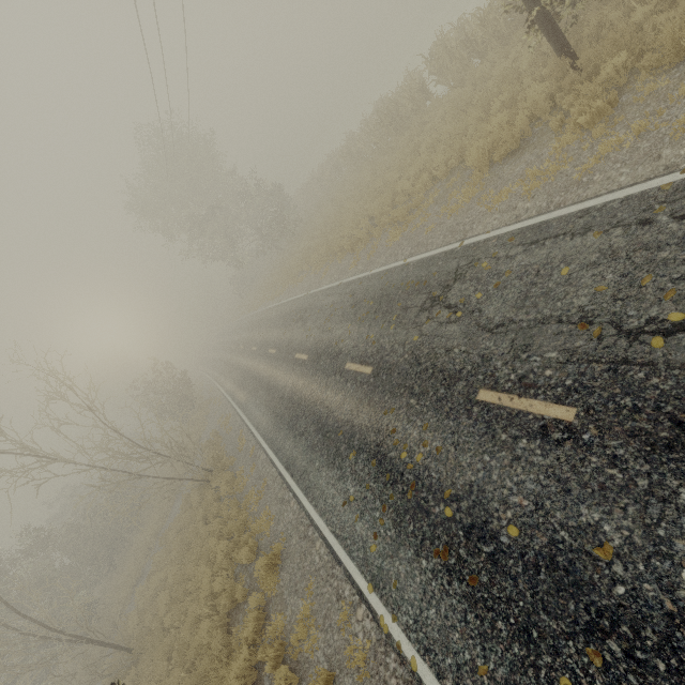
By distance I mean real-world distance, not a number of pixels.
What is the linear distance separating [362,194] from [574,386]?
1669 cm

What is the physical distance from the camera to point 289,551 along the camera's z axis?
8344 mm

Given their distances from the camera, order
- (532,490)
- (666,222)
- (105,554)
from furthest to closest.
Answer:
(105,554), (666,222), (532,490)

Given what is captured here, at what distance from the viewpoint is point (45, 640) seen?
12.2 meters

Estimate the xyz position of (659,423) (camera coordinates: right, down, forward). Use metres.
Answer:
(3.19, 0.81, 3.45)

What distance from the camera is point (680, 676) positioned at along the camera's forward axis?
2.64 metres

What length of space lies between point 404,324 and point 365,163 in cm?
1679

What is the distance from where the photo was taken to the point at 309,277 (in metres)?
20.7

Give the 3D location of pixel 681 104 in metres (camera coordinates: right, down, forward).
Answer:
(5.29, -3.72, 5.34)

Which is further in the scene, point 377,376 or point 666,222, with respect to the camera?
point 377,376

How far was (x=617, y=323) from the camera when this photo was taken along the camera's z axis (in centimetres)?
427

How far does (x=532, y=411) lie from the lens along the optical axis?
15.1 feet

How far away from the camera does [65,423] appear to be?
529 inches

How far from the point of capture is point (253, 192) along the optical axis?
2869cm

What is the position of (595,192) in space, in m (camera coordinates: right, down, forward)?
(4.32, -2.57, 5.84)

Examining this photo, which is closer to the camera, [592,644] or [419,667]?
[592,644]

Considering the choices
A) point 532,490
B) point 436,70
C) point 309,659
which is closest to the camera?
point 532,490

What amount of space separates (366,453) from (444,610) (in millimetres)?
3168

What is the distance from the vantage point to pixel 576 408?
4.17 meters

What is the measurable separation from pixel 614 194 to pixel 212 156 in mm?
29995

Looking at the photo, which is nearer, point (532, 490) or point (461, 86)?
point (532, 490)
